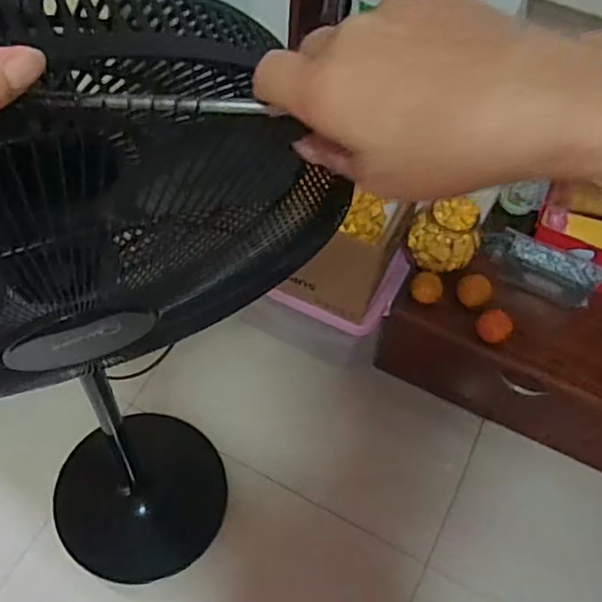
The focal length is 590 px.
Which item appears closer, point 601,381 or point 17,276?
point 17,276

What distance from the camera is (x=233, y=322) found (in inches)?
58.22

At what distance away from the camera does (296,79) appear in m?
0.227

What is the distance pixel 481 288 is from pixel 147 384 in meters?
0.805

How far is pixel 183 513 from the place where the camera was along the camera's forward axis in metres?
1.294

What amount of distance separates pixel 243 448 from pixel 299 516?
240 mm

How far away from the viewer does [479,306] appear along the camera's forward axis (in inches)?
50.45

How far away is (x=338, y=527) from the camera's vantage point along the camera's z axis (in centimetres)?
130.3

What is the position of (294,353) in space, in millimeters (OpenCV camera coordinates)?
(-19, 146, 1525)

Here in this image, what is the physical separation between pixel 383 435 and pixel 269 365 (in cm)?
34.0

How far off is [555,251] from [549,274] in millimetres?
51

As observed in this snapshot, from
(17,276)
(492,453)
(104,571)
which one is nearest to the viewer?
(17,276)

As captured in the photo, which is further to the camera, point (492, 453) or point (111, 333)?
point (492, 453)

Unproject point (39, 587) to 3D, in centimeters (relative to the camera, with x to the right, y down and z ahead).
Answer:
(-56.3, 62.1, 118.0)

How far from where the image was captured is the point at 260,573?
49.88 inches

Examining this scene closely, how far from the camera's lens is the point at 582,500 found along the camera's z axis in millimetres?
1329

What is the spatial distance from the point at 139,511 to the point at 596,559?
101.2cm

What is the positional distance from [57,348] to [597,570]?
1.299 meters

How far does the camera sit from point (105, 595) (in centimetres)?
120.4

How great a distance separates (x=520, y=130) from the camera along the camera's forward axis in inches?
7.57

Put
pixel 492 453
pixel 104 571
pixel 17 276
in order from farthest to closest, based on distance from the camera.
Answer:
pixel 492 453, pixel 104 571, pixel 17 276

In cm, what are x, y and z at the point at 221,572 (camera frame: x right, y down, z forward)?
(-17.9, 61.9, 126.6)
